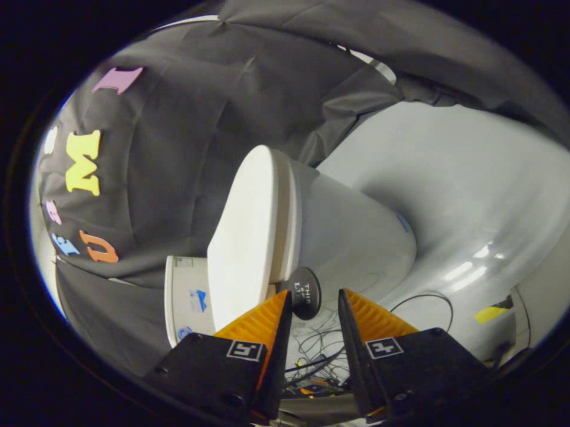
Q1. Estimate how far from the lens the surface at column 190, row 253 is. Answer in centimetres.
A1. 122 cm or so.

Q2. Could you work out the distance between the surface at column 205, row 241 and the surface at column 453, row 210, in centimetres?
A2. About 130 cm apart.

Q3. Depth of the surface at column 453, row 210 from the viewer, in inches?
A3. It's about 11 in away.

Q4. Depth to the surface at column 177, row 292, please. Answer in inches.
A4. Estimated at 18 in.

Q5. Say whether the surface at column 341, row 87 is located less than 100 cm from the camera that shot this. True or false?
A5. true

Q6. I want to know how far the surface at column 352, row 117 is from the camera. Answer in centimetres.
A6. It's roughly 70 cm from the lens.

